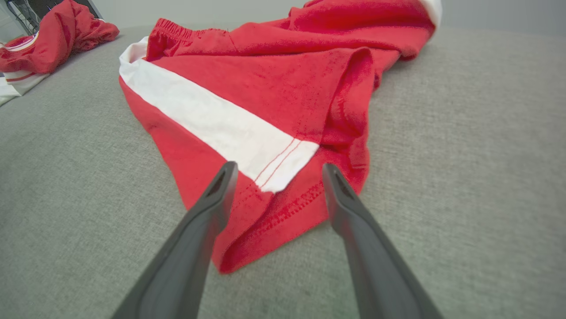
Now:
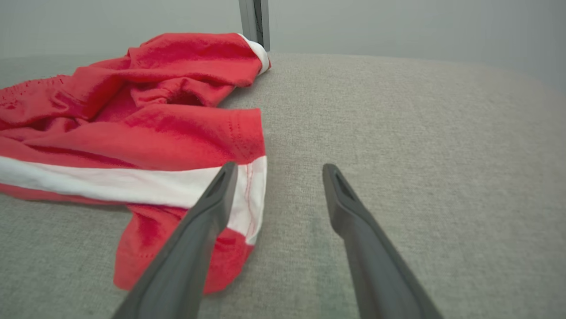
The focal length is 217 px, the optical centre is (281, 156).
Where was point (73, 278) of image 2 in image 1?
[281, 250]
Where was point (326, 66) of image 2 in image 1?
[499, 44]
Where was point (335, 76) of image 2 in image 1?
[520, 58]
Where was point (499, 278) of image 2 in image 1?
out of view
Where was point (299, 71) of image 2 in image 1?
[468, 47]
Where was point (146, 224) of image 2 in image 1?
hidden
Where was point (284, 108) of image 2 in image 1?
[472, 91]
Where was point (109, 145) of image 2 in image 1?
[304, 113]
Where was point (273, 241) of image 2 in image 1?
[515, 255]
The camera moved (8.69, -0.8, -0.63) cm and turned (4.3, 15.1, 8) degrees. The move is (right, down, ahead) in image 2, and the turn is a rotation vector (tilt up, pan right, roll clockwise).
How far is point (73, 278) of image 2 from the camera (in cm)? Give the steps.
Same point in image 1: (281, 250)
Lens distortion: too large to triangulate
Estimated depth ≈ 10.5 cm
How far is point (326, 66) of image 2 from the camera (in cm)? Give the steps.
Same point in image 1: (499, 44)
Lens distortion: too large to triangulate
Estimated depth ≈ 27.3 cm
